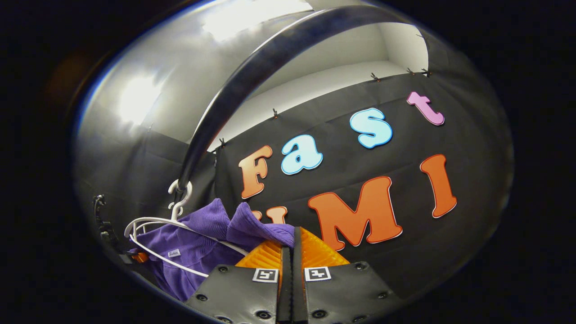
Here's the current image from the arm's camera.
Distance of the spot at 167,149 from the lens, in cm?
approximately 79.5 cm
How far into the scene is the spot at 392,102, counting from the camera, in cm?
approximately 61.1 cm
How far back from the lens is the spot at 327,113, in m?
approximately 0.804 m
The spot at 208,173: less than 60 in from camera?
yes
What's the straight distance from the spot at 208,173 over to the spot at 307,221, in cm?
approximately 90.8 cm
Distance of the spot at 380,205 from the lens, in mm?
approximately 500 mm
